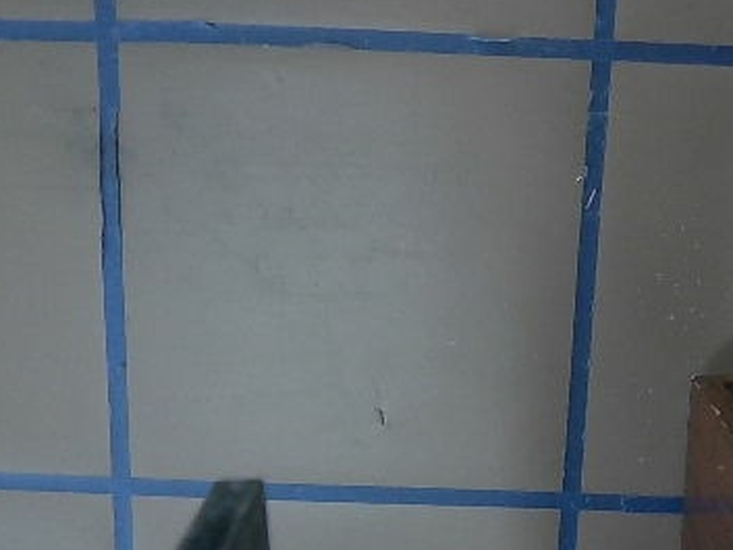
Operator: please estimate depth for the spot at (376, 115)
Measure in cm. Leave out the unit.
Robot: 47.0
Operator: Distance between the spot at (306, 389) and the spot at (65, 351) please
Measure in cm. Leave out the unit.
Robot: 12.3
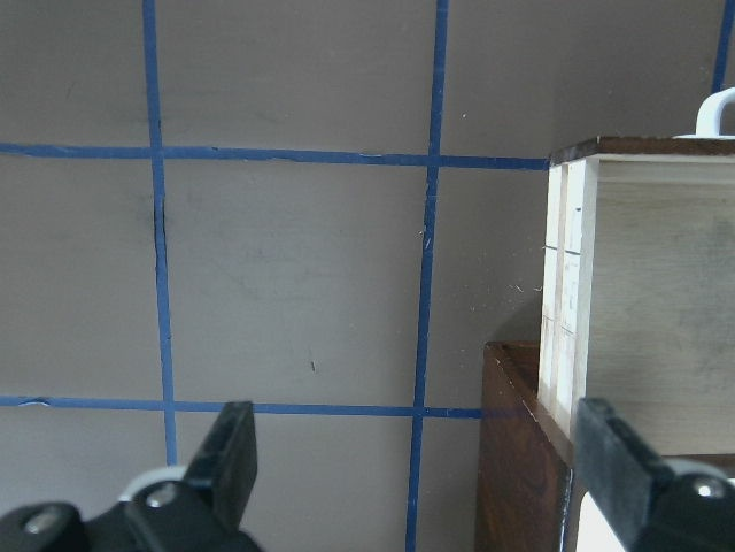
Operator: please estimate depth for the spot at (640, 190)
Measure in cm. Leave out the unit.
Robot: 35.4
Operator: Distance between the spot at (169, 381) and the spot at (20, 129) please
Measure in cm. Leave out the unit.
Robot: 25.1
